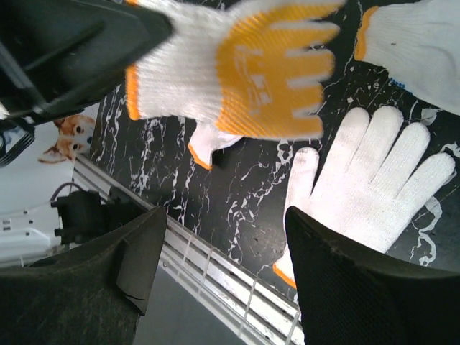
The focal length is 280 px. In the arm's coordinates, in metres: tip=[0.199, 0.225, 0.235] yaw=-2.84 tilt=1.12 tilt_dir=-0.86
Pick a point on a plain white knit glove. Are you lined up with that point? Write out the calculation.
Plain white knit glove: at (366, 195)
Spot straight below the gripper: (351, 209)
Gap right in the picture ~ 0.017 m
Gap up in the picture ~ 0.015 m
Picture right, in the arm's axes = (cos(yaw), sin(yaw)) = (cos(-2.84), sin(-2.84)) = (-0.955, -0.297)
Picture up, in the arm's axes = (-sin(yaw), cos(yaw)) = (0.297, -0.955)
Move = gap right * picture right + gap up * picture up = 0.017 * (-0.955, -0.297) + 0.015 * (0.297, -0.955) = (-0.012, -0.019) m
New position = tip + move = (0.199, 0.225) + (-0.012, -0.019) = (0.187, 0.206) m
Length of the move = sqrt((-0.012)**2 + (-0.019)**2) = 0.022 m
Lined up (within 0.02 m)? 0.022 >= 0.02, so no
